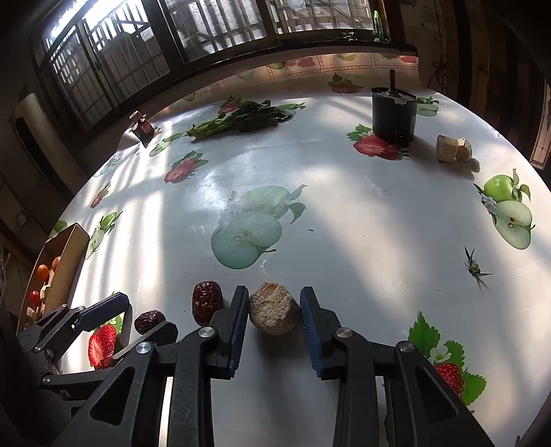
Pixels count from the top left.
1. depth from camera for the beige crumbly chunk near <274, 312>
Report lengths in inches.
The beige crumbly chunk near <274, 312> sits about 4.1 in away.
2. From where this photo was taken, how far away is pixel <116, 285> in inches?
Somewhere near 6.9 in.
3. Which has the larger depth value, pixel <141, 278> or pixel <314, 383>?
Pixel <141, 278> is more distant.
4. the depth at pixel <326, 129> in inches?
Pixel <326, 129> sits about 9.9 in away.
